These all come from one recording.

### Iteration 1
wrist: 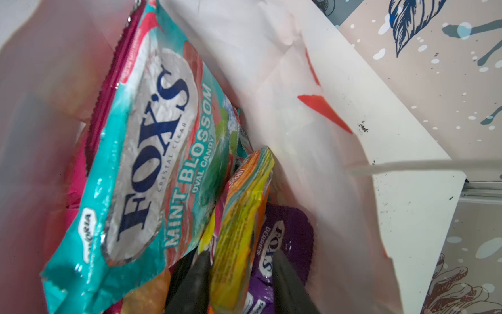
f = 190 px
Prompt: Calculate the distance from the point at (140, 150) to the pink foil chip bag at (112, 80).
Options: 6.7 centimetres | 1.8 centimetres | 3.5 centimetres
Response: 3.5 centimetres

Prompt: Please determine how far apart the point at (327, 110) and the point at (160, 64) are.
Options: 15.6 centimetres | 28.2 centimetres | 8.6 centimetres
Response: 8.6 centimetres


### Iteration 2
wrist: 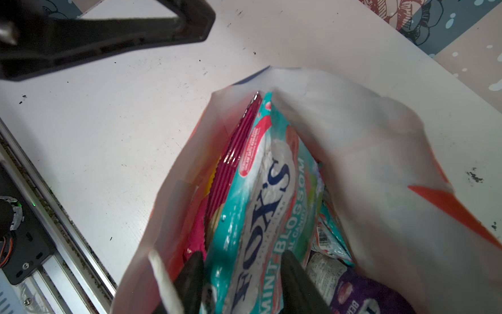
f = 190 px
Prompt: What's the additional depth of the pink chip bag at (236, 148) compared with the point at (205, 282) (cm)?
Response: 2.1 centimetres.

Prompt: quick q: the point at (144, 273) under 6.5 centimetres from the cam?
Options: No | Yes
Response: No


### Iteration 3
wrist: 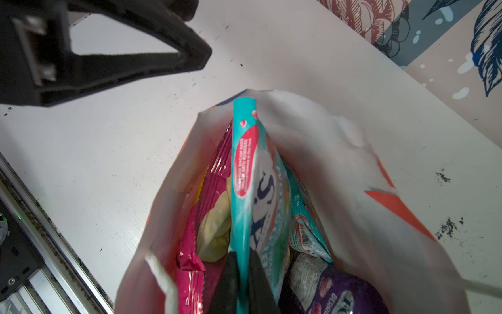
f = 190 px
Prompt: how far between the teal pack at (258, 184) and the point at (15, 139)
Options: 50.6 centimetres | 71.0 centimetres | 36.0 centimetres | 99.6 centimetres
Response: 50.6 centimetres

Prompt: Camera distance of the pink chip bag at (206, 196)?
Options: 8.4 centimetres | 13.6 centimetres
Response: 13.6 centimetres

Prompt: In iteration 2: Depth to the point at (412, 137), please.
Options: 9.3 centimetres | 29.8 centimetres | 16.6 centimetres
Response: 9.3 centimetres

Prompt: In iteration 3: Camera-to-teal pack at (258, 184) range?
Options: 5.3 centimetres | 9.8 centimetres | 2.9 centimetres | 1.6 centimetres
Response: 9.8 centimetres

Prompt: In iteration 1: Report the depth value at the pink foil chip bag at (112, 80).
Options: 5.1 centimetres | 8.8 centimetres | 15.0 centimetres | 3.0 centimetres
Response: 8.8 centimetres

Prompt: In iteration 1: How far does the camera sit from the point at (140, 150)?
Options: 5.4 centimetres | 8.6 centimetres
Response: 8.6 centimetres

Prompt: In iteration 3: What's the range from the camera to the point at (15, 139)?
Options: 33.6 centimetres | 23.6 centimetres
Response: 33.6 centimetres

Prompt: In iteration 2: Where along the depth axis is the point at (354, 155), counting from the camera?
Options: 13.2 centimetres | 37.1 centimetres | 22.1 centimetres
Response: 13.2 centimetres

